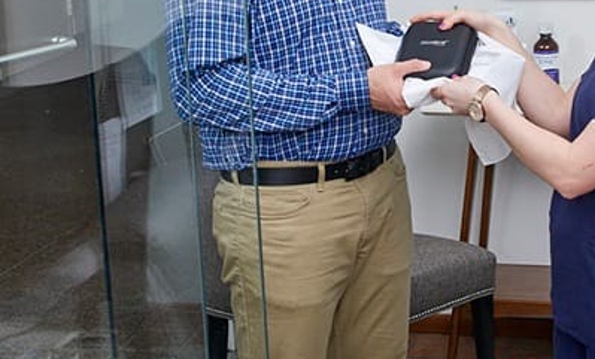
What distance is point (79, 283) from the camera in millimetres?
1606

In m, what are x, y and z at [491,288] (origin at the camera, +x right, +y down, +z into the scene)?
(0.49, 0.27, 4.01)

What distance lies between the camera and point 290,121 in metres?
2.69

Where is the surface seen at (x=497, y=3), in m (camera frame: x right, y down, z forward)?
(0.58, -0.51, 4.62)

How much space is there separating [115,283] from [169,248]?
0.08 meters

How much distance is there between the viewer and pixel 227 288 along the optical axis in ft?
5.07

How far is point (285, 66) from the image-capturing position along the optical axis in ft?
9.03

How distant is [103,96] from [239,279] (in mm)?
221

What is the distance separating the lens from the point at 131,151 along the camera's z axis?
1554 mm

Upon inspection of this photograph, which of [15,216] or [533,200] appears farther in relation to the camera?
[533,200]

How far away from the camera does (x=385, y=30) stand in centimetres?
294

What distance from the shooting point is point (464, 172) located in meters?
4.75

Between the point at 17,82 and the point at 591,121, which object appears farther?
the point at 591,121

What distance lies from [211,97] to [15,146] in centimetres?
22

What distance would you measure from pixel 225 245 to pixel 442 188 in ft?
10.8

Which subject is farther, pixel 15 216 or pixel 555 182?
pixel 555 182

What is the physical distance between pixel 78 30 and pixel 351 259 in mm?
1372

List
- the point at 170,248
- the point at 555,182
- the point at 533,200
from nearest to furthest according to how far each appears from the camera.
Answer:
the point at 170,248 → the point at 555,182 → the point at 533,200

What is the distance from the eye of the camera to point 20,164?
1612 millimetres

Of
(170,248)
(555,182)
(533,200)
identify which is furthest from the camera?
(533,200)

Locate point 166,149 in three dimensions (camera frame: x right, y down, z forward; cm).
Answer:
(-13, -3, 153)

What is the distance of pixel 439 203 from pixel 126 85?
3338 mm

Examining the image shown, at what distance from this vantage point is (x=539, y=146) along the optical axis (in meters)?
2.44
